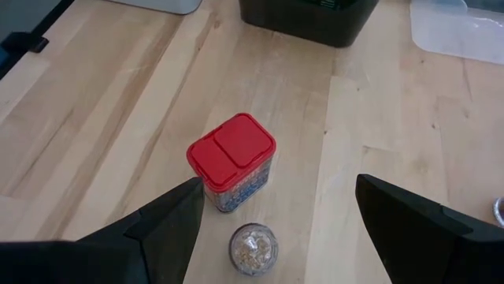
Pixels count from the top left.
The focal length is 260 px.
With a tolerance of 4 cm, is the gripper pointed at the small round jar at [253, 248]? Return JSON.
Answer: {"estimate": false}
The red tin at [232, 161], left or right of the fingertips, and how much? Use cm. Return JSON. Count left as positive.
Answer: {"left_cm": 2.6}
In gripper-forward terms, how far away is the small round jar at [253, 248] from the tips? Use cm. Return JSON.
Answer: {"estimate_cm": 5.5}
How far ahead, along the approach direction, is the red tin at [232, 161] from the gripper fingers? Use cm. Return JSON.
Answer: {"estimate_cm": 8.4}
